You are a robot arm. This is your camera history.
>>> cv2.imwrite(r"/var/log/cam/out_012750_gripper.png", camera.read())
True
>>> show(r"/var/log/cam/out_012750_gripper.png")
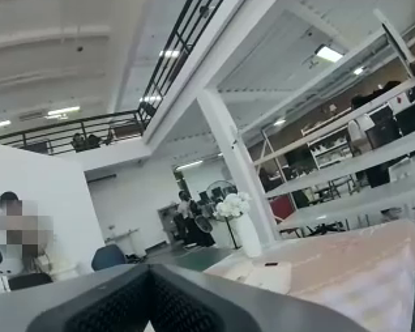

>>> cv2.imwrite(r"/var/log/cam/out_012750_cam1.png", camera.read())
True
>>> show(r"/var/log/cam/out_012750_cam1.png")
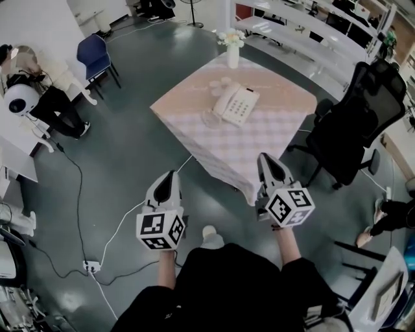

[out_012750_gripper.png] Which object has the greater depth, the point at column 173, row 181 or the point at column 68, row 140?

The point at column 173, row 181.

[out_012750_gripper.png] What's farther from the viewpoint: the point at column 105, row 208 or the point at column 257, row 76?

The point at column 105, row 208.

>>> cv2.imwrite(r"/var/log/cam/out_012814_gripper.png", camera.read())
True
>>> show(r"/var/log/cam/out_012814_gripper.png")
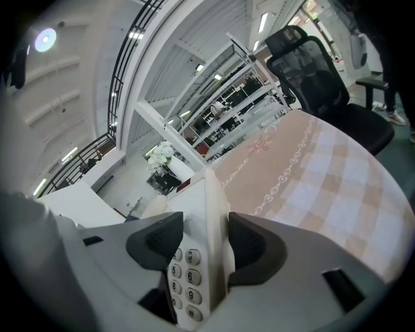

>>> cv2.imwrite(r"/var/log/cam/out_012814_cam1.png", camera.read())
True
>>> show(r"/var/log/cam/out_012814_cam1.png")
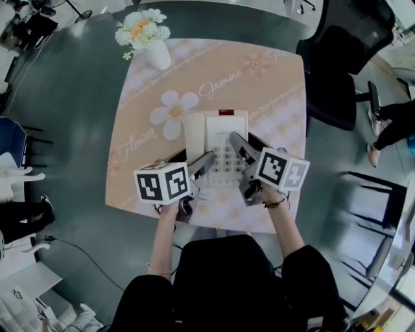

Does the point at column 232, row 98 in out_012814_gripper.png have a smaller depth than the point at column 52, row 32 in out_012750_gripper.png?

Yes.

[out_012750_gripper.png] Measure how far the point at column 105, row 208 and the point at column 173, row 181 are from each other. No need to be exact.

2.2 m.

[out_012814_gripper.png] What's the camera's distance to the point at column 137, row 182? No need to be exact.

4.2 m.

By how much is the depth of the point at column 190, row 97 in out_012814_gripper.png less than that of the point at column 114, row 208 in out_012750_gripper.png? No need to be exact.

2.9 m.

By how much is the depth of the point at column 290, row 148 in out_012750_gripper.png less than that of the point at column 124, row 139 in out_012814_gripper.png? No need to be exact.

0.6 m.

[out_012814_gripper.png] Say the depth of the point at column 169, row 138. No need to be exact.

2.0 m.

